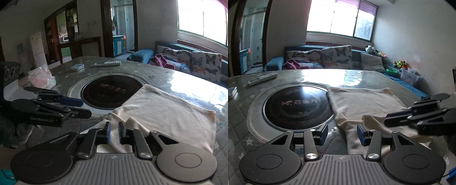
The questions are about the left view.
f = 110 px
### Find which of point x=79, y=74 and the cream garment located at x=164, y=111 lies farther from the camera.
Point x=79, y=74

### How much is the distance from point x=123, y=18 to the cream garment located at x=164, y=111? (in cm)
454.3 centimetres

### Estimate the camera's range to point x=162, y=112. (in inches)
10.4 inches

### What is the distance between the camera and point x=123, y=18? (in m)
3.375 metres

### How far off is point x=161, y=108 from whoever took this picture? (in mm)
277 millimetres

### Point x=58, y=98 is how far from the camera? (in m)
0.197 metres

